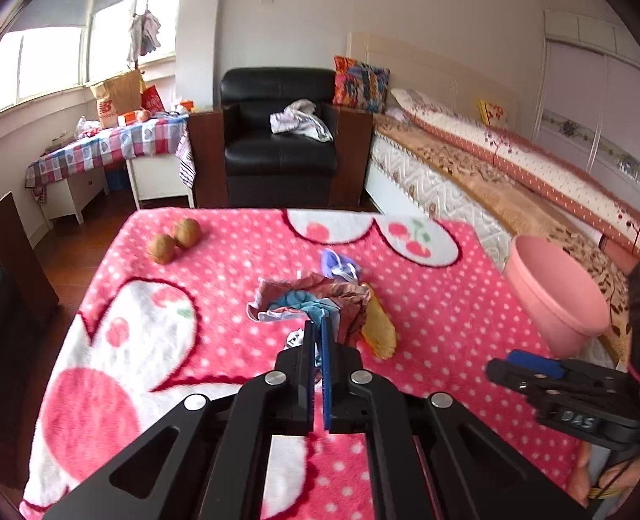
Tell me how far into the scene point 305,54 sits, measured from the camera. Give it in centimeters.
Looks like 136.5 cm.

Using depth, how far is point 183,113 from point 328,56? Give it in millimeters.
Just about 1072 mm.

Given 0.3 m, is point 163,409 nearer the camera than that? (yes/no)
yes

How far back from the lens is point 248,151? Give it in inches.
It's roughly 44.1 in from the lens.

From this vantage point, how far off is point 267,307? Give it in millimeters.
142 mm from the camera.

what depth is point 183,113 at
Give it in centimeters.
Its depth is about 105.4 cm.

